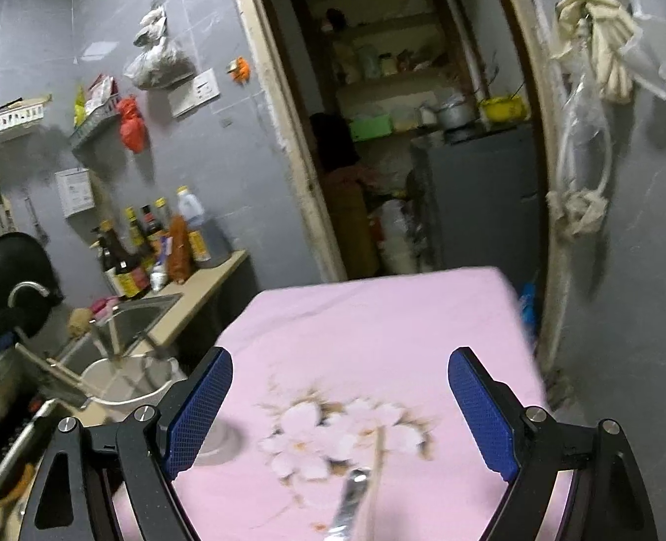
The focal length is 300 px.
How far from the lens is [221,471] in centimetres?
26.9

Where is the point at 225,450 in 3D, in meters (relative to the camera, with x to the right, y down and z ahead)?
(-0.122, 0.202, 0.283)

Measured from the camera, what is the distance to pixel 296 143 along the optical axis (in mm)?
739

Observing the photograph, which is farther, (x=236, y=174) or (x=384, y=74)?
(x=384, y=74)

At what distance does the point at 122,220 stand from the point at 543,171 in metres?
1.424

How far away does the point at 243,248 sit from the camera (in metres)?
0.903

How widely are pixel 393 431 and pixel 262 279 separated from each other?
0.741 m

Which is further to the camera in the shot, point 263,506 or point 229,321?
point 229,321

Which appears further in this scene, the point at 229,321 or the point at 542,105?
the point at 229,321

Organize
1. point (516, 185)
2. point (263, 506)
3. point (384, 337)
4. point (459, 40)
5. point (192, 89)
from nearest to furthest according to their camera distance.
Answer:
1. point (263, 506)
2. point (384, 337)
3. point (192, 89)
4. point (516, 185)
5. point (459, 40)

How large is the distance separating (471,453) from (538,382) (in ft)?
0.378

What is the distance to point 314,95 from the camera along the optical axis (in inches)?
67.48

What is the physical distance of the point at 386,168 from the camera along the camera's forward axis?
1.898 metres

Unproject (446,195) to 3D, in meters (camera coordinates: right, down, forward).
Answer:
(0.420, -0.277, 1.049)

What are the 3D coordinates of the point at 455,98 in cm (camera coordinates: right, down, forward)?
(76.0, -107.3, 156.3)

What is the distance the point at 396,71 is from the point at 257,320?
71.53 inches

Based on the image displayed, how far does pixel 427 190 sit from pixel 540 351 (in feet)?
2.625

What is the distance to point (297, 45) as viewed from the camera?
1.557 m

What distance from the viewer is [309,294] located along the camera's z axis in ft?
1.817

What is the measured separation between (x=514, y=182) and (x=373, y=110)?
1.175 metres

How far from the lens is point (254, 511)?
0.709ft

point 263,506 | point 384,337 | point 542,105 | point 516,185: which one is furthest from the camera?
point 516,185

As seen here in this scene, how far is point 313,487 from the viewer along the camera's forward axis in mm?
232
